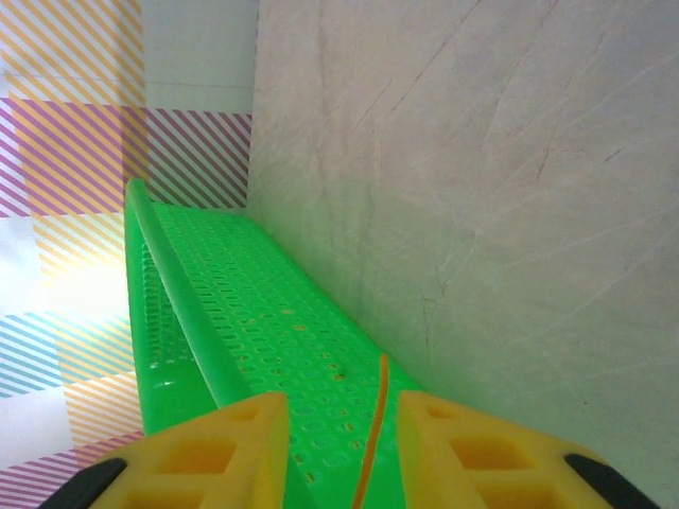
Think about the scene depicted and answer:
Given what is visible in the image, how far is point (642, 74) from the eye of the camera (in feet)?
0.356

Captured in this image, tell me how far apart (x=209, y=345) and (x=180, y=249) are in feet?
0.380

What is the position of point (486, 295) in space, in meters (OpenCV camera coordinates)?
(0.058, 0.015, 0.159)

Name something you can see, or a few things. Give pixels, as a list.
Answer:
- orange strand (375, 424)

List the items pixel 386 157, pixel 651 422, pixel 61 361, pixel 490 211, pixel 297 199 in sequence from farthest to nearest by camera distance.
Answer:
pixel 61 361, pixel 297 199, pixel 386 157, pixel 490 211, pixel 651 422

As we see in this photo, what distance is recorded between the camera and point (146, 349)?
39.0 centimetres

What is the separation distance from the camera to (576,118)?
12.4 cm

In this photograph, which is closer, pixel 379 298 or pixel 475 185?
pixel 475 185

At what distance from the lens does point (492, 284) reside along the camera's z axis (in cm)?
15.6

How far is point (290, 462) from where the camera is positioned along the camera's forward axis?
104 mm

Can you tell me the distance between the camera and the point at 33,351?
1.215 ft

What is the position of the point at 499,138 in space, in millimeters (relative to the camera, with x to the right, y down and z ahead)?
(59, -42, 148)

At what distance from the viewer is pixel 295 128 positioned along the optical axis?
281 millimetres

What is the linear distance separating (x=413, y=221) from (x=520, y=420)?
9.1cm

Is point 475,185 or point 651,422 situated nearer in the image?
point 651,422

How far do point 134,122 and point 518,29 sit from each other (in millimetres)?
296

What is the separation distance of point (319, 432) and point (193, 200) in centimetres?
29.2

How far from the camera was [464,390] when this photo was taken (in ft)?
0.568
